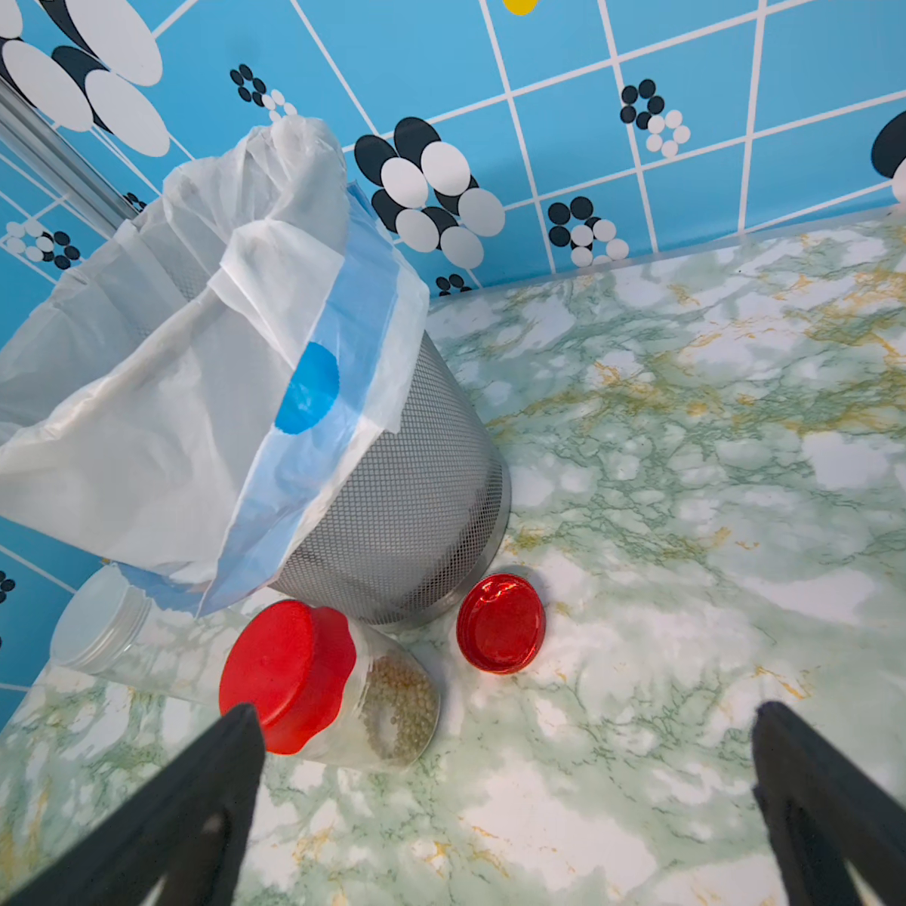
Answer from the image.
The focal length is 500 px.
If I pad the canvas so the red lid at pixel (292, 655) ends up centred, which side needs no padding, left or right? Right.
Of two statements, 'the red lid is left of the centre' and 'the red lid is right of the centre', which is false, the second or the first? The second.
